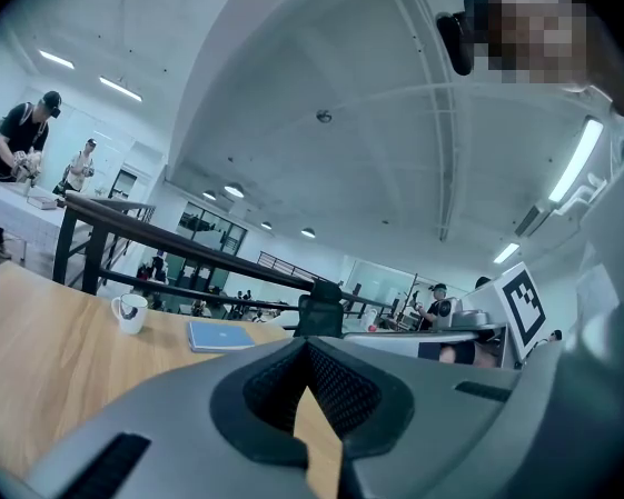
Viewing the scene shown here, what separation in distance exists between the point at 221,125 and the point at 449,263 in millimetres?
6973

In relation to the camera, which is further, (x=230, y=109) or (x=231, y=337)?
(x=230, y=109)

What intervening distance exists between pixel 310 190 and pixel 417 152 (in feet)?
9.505

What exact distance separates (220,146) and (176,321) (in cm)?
467.3

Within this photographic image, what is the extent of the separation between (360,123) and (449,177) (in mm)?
1799

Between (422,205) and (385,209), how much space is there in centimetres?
102.2

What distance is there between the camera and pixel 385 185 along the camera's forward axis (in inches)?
142.08

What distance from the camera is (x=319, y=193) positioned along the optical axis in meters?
4.732

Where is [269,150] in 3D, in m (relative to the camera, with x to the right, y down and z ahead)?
(-0.953, -2.317, 3.534)

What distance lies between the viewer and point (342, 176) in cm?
379.3

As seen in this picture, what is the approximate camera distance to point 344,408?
63 millimetres

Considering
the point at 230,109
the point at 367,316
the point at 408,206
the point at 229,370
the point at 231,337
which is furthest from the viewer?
the point at 408,206

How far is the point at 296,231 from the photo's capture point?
625.5 cm

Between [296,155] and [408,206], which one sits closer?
[296,155]

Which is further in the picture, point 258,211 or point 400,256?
point 258,211

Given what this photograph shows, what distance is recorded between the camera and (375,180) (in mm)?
3589

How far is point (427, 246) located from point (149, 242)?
5895 mm

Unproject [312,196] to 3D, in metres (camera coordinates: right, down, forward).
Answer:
(0.009, -1.617, 4.967)

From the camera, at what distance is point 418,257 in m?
4.727

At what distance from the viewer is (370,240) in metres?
5.315

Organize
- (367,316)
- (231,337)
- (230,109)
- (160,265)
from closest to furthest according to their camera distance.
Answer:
(231,337) → (367,316) → (230,109) → (160,265)

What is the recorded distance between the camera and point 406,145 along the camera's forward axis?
243.5 centimetres

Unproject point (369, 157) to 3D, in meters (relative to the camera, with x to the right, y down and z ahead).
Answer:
(1.142, -1.807, 3.011)
